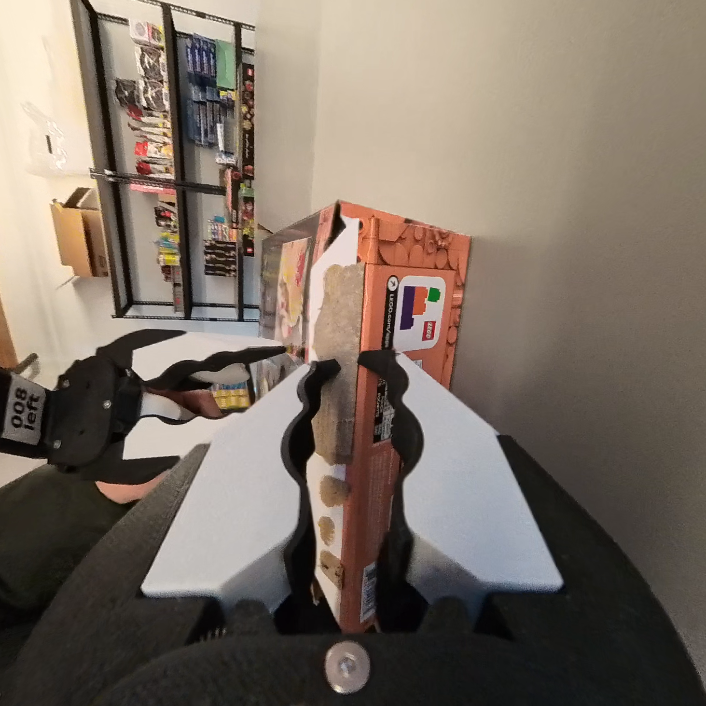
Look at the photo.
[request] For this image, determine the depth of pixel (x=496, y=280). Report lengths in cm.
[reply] approximately 16.0 centimetres
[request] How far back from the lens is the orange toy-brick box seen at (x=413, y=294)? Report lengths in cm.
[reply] approximately 15.9 centimetres
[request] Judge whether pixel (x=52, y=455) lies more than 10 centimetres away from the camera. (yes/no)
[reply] yes
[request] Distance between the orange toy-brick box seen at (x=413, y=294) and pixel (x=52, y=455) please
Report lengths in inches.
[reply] approximately 9.5 inches
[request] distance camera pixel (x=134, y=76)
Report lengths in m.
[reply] approximately 3.766 metres
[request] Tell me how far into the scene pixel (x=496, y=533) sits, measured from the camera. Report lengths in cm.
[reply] approximately 6.8 centimetres
